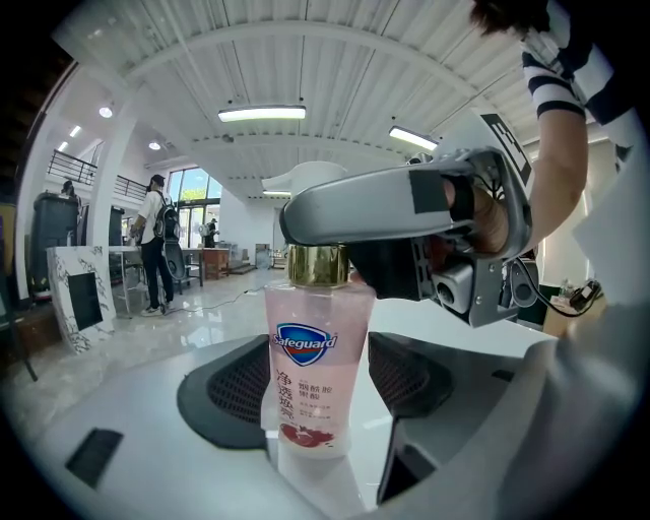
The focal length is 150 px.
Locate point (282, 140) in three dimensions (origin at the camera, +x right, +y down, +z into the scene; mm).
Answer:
(-690, -2106, 2293)

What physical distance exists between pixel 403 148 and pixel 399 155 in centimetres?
19.2

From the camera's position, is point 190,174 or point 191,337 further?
point 190,174

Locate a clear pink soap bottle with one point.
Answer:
(309, 372)

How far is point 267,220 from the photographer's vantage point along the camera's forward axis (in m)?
5.17

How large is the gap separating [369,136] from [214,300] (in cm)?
363.8

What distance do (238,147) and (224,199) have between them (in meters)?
3.14

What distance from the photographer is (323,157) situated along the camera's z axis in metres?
3.00

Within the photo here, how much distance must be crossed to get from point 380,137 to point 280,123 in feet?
5.56

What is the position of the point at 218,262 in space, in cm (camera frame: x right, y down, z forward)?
(-244.6, 8.8, 326.2)

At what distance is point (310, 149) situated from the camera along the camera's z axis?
2.71 metres

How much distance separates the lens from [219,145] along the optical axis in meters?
2.14

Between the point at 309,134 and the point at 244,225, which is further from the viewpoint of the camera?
the point at 244,225

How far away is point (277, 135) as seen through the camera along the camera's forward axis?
7.415 ft

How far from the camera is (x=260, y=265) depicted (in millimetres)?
5234

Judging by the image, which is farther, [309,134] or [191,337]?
[309,134]

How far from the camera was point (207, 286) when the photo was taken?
252.8 centimetres

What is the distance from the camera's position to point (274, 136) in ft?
7.40
